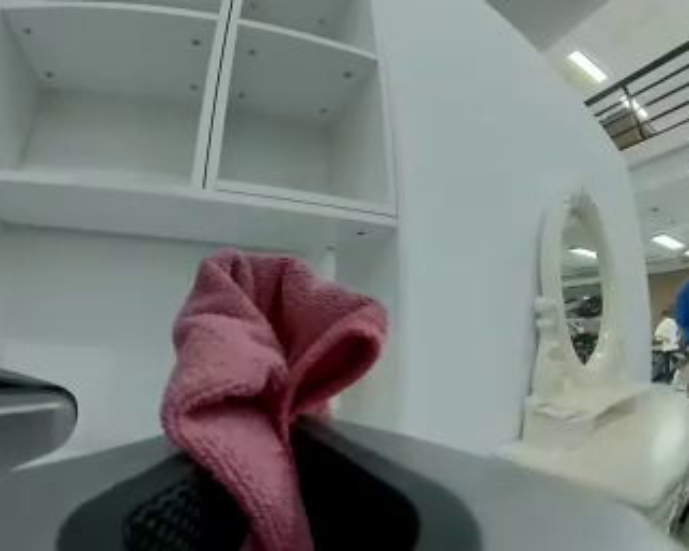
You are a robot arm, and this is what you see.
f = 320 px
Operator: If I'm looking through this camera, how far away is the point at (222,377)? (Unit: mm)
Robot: 78
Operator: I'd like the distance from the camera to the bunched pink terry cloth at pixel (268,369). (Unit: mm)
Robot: 91
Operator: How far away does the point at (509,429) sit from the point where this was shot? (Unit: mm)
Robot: 890
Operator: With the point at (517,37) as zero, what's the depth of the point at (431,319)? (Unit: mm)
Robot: -517
